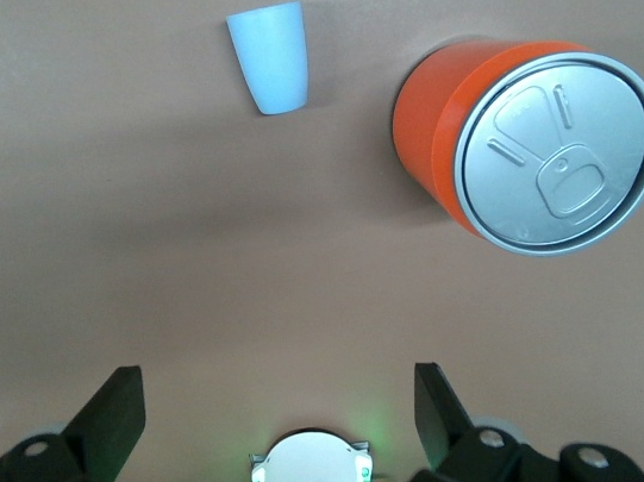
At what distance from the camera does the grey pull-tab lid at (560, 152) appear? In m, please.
About 0.357 m.
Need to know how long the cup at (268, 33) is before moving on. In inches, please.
About 4.1 in.
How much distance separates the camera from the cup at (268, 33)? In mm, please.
About 449 mm.
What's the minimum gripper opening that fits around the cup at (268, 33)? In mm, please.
About 69 mm.
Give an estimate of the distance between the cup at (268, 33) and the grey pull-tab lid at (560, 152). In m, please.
About 0.283 m.
